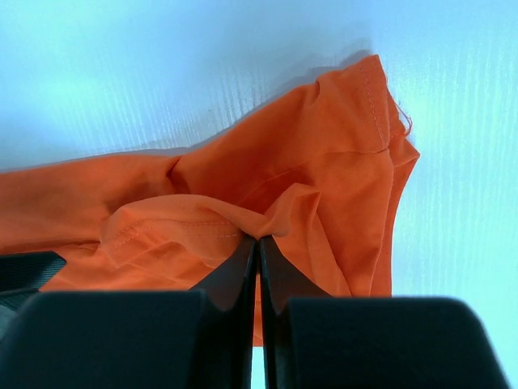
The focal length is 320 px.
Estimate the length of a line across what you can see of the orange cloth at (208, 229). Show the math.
True size ≈ 29.5 cm
Endpoints: (49, 281), (414, 164)
Apparent size = √((414 − 49)² + (281 − 164)²) = 383 px
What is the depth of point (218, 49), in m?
0.191
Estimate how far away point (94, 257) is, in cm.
24.9
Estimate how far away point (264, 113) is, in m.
0.189
